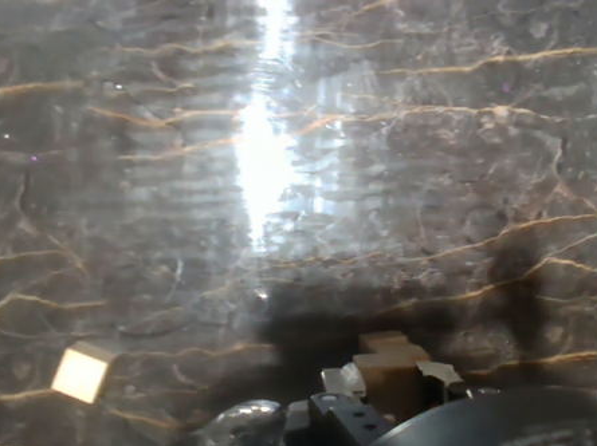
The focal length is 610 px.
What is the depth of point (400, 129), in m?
0.292
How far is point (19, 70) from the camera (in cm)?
29.1
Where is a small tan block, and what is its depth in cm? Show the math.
Location: (86, 360)
Endpoints: (74, 396), (94, 345)
Apparent span = √((94 − 74)² + (396 − 345)²) = 55 px
Actual span ≈ 2.4 cm
Distance = focal length × actual span / apparent span = 610 × 2.4 / 55 = 26.6 cm
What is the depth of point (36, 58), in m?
0.290
